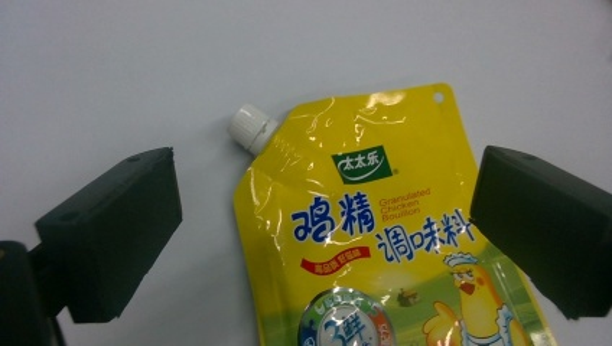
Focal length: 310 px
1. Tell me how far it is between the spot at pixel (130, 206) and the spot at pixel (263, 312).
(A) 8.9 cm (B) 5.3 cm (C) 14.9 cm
A
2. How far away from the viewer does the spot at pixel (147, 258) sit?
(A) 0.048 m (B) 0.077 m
B
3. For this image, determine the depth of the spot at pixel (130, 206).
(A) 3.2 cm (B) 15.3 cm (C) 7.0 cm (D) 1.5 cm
C
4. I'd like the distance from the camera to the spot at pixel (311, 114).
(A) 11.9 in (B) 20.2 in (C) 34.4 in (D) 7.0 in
D
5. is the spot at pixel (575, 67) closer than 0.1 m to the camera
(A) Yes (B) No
B
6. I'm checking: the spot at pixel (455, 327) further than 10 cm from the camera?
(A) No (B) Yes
B
